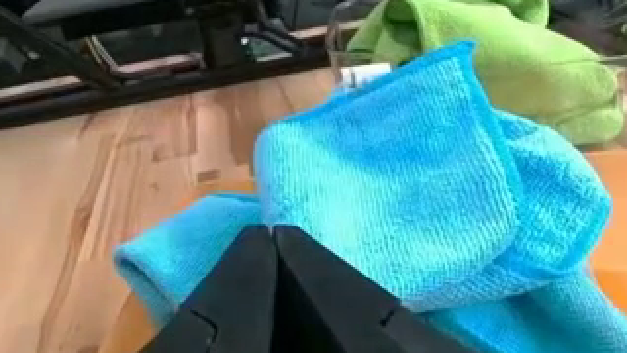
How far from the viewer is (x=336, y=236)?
0.755ft

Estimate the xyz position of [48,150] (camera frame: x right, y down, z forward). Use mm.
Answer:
(-281, -28, 641)

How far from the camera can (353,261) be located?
22.2 centimetres

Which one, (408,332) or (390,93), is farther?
(390,93)

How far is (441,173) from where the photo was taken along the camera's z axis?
0.245 m

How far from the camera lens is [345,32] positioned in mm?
513

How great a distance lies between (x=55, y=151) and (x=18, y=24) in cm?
17.6

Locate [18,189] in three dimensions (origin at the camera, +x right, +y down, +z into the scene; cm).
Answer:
(-27.6, 1.3, 56.3)

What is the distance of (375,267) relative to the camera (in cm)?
22.0

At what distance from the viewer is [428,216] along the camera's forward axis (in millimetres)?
235

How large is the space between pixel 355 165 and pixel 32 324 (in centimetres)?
24.5

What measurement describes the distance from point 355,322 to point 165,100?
0.694 m

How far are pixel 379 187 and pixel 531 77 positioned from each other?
0.726 ft

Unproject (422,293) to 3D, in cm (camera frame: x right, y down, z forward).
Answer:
(3.4, 3.8, 21.6)

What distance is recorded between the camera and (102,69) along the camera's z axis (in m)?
0.723

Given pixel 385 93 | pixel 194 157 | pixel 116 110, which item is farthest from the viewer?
pixel 116 110

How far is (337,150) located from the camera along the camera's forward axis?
26.9cm

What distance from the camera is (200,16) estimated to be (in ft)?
2.336

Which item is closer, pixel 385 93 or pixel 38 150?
pixel 385 93

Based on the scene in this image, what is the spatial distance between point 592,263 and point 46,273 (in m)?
0.346

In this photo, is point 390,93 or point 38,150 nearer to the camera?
point 390,93

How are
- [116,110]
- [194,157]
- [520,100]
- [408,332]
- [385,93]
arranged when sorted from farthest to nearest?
[116,110] → [194,157] → [520,100] → [385,93] → [408,332]

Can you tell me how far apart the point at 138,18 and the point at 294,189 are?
92.9cm
